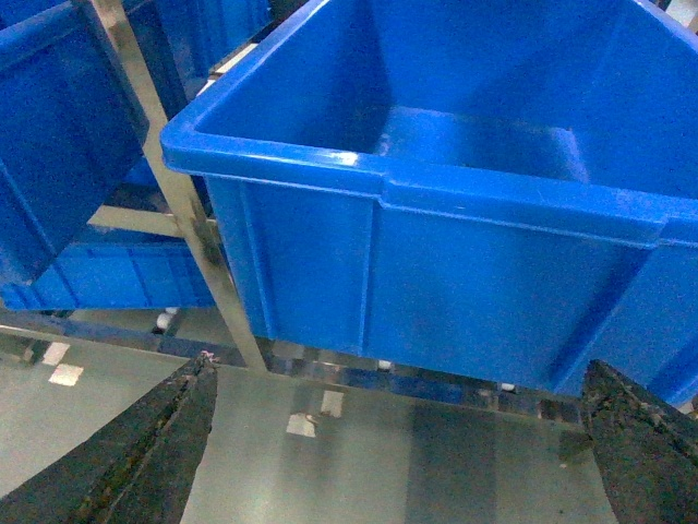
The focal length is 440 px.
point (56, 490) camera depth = 62 millimeters.
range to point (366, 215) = 222 millimeters.
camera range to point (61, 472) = 65 millimeters.
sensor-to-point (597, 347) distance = 263 millimeters.
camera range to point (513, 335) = 267 millimeters.
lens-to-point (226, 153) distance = 205 millimeters.
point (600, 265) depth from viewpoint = 214 millimeters.
